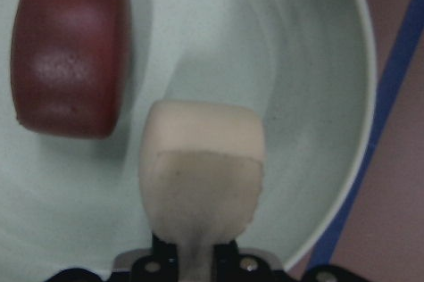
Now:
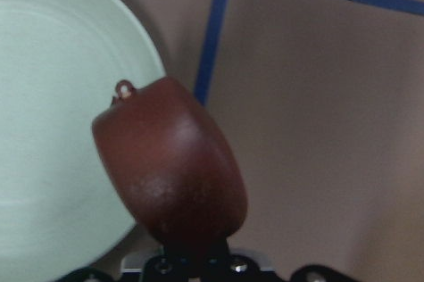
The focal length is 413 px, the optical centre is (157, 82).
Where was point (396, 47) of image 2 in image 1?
out of view
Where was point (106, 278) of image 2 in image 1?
on the gripper
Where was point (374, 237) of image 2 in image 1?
out of view
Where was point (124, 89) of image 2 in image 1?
moved
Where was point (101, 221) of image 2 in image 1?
hidden
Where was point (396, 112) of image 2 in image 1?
out of view
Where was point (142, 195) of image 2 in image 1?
moved
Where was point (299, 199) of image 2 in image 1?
out of view
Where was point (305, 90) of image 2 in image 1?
out of view
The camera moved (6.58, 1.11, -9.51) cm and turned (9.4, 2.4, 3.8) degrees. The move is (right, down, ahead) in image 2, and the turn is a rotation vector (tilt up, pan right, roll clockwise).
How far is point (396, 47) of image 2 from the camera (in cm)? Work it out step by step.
Match in image 1: out of view, so can't triangulate
Estimated depth ≈ 28.2 cm
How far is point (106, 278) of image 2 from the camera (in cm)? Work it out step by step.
Match in image 1: it moves with the camera, so can't triangulate
Estimated depth ≈ 11.0 cm
